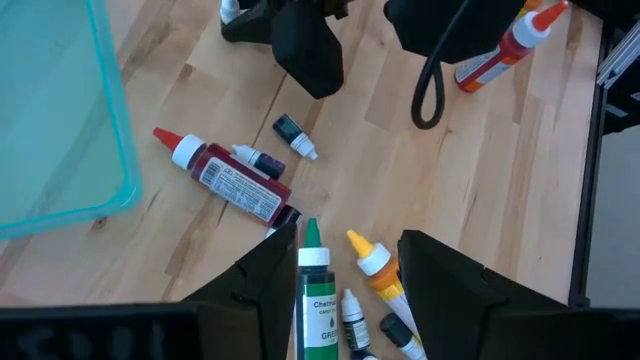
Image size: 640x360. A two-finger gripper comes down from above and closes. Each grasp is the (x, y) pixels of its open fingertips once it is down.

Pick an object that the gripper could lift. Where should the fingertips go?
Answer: [[208, 206], [245, 153]]

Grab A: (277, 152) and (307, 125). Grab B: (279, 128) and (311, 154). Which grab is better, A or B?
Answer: A

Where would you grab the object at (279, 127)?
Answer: [[281, 154], [309, 128]]

